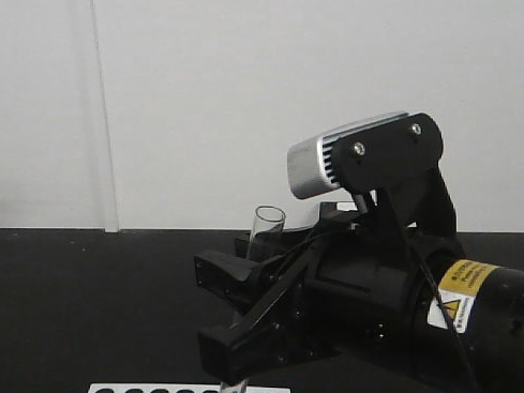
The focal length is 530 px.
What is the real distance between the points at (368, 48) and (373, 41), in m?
0.01
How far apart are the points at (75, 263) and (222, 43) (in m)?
0.49
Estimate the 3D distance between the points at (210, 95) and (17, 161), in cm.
40.3
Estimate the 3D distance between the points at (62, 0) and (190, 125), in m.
0.30
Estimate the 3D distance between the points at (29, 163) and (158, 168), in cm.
25.3
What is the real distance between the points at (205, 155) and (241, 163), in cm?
7.2
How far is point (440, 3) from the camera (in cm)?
89.7
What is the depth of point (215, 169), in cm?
102.5
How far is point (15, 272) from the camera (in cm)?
98.1
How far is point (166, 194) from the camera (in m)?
1.05
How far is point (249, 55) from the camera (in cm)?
93.1
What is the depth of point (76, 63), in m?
0.94
